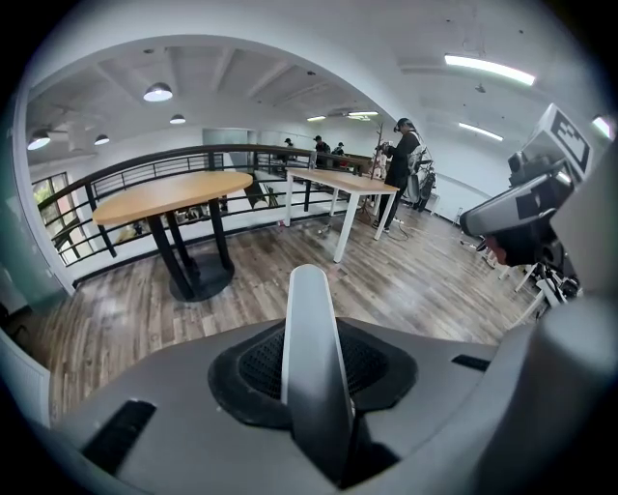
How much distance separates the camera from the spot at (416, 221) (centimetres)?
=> 306.4 cm
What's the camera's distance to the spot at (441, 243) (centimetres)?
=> 229.6 cm
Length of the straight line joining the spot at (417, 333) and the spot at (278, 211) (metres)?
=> 2.070 m
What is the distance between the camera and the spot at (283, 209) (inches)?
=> 82.4 in
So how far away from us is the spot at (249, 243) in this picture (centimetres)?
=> 149.2 cm
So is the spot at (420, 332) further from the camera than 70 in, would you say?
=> no
